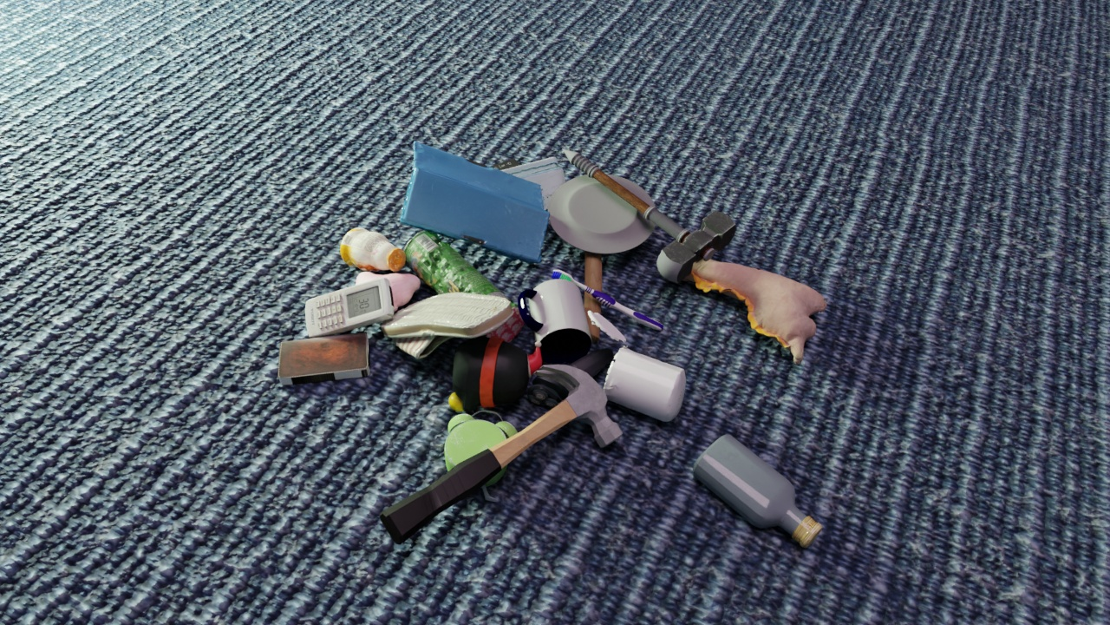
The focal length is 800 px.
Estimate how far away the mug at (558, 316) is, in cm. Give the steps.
Edge pixels: (541, 282), (575, 360)
True size parallel to the image plane ≈ 12.2 cm
Size in pixels = √((575 − 541)² + (360 − 282)²) = 85 px
Depth = focal length × true size / size in pixels = 800 × 12.2 / 85 = 114.8 cm
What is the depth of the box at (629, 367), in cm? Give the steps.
Edge pixels: (588, 314), (685, 378)
True size parallel to the image plane ≈ 15.9 cm
Size in pixels = √((685 − 588)² + (378 − 314)²) = 116 px
Depth = focal length × true size / size in pixels = 800 × 15.9 / 116 = 109.7 cm
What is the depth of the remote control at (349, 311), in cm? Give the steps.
Edge pixels: (305, 321), (391, 298)
True size parallel to the image plane ≈ 12.9 cm
Size in pixels = √((391 − 305)² + (321 − 298)²) = 89 px
Depth = focal length × true size / size in pixels = 800 × 12.9 / 89 = 116.0 cm
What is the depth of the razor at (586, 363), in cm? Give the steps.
Edge pixels: (527, 392), (613, 358)
True size parallel to the image plane ≈ 12.9 cm
Size in pixels = √((613 − 527)² + (392 − 358)²) = 92 px
Depth = focal length × true size / size in pixels = 800 × 12.9 / 92 = 112.2 cm
